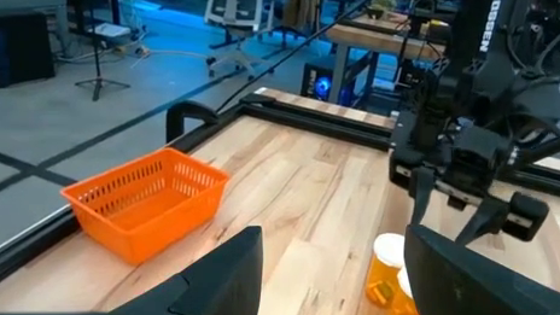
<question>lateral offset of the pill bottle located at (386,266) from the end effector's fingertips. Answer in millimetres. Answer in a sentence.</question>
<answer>The horizontal offset in the image from the tool tip to the pill bottle located at (386,266) is 70 millimetres right.</answer>
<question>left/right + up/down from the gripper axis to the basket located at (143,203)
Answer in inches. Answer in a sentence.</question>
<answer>The sideways and vertical offset from the gripper's axis to the basket located at (143,203) is 8 inches left and 6 inches down.</answer>
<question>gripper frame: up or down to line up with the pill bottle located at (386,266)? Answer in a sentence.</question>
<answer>For pointing at the pill bottle located at (386,266), the required vertical shift in the gripper frame is down.</answer>
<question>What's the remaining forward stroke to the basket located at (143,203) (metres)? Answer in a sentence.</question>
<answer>In the pointing direction, the distance still to close between the jaws and the basket located at (143,203) is 0.35 metres.</answer>
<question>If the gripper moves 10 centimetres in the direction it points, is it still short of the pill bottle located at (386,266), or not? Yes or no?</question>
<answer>yes</answer>
